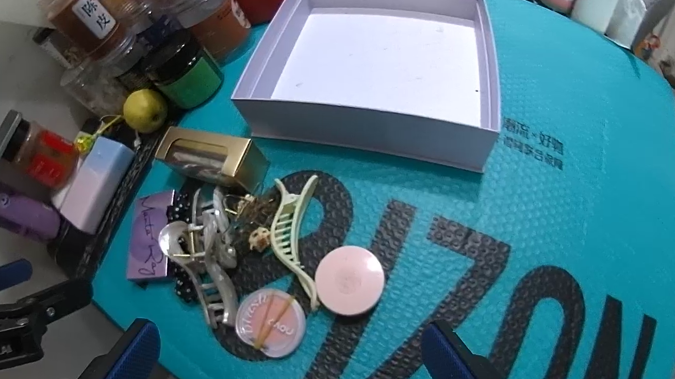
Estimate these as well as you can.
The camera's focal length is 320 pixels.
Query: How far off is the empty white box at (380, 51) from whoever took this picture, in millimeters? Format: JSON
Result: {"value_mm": 299}
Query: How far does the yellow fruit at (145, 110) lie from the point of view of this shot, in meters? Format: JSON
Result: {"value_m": 0.331}
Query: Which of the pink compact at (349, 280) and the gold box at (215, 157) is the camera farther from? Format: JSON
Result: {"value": "gold box"}
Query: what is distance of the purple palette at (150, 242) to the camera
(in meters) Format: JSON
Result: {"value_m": 0.287}
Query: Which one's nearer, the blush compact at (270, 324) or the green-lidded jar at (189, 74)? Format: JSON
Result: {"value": "blush compact"}
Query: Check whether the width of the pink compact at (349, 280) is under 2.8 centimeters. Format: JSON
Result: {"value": false}
